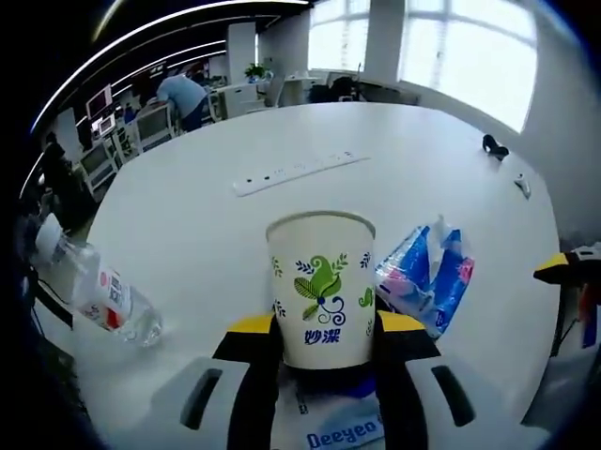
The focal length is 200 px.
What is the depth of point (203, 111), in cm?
178.5
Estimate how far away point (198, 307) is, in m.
0.180
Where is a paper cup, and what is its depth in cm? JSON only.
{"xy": [320, 248], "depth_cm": 9.8}
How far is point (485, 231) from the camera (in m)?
0.282
